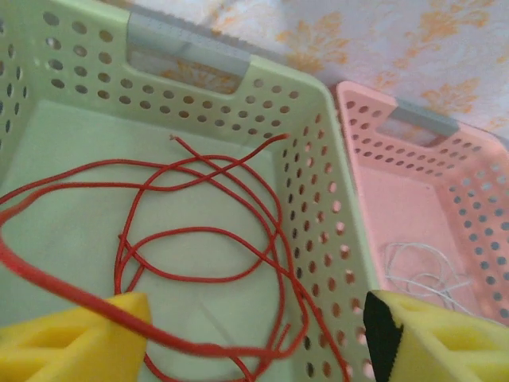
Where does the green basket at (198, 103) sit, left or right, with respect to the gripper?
left
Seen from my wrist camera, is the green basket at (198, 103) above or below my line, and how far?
up: 2.8cm
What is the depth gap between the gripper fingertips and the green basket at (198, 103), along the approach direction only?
around 17.5cm
